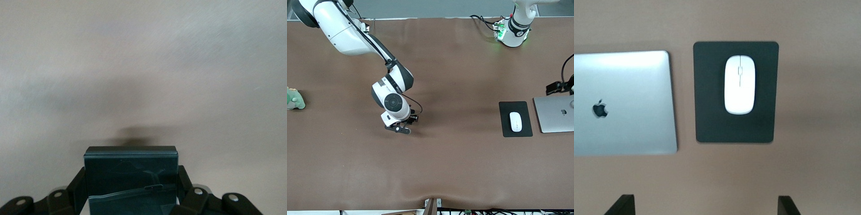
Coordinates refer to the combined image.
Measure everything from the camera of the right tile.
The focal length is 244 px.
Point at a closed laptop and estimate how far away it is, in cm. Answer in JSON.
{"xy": [600, 104], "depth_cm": 49.1}
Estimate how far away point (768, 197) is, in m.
0.556
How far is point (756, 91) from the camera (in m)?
0.488
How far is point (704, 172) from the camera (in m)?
0.540
